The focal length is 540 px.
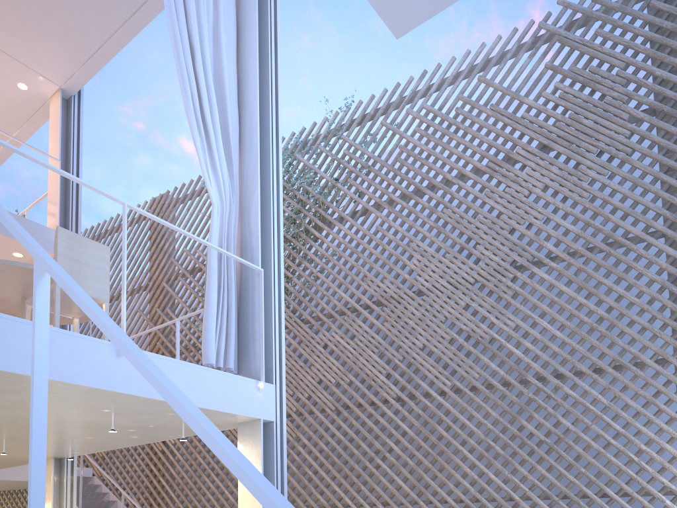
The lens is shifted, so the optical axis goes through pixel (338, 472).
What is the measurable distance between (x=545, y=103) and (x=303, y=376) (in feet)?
8.21

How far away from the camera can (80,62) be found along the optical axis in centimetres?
347

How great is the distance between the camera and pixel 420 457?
12.7ft

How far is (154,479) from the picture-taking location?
208 inches

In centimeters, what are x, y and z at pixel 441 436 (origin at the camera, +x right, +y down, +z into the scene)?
(73, -26, 387)

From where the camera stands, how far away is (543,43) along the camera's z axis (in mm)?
3771

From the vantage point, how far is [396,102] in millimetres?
4229

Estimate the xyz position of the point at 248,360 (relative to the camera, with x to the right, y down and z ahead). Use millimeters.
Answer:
(-400, -496, 2411)

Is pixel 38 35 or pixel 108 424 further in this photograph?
pixel 38 35

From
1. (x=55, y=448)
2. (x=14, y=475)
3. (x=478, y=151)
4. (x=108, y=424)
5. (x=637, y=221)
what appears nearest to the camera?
(x=108, y=424)

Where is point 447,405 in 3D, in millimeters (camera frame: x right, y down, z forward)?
(763, -467, 3792)

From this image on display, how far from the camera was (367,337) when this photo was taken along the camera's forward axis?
415 centimetres

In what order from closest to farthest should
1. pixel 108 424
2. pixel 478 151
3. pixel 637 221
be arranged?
pixel 108 424 < pixel 637 221 < pixel 478 151

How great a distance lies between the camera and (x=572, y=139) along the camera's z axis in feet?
11.4

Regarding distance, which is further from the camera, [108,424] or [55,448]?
[55,448]

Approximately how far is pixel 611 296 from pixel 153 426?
146 inches

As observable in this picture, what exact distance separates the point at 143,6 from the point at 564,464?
416 centimetres

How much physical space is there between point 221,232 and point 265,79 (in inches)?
32.5

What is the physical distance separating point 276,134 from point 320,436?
2.24 m

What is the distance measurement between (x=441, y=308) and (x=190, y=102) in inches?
83.3

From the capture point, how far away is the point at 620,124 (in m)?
3.34

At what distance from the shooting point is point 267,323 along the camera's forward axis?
97.0 inches

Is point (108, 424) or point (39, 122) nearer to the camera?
point (108, 424)
